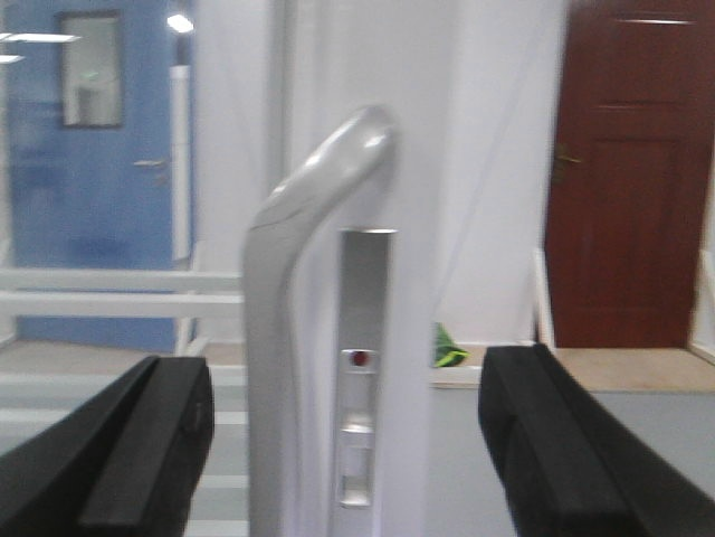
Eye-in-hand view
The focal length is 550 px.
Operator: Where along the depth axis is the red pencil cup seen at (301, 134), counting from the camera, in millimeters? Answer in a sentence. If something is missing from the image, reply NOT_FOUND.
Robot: NOT_FOUND
Operator: Is the handle seen at (267, 291) or the spot at (102, 476) the nearer one? Answer in a sentence. If something is missing from the image, reply NOT_FOUND.
Robot: It looks like the spot at (102, 476) is nearer.
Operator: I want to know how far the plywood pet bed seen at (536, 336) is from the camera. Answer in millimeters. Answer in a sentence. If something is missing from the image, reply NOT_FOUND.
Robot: NOT_FOUND
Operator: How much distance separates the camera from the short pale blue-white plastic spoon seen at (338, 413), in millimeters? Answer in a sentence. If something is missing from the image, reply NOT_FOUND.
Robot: NOT_FOUND
Operator: Depth of the spot at (301, 397) from the viewer, in millimeters? Tell me briefly.
Robot: Around 291 millimetres.
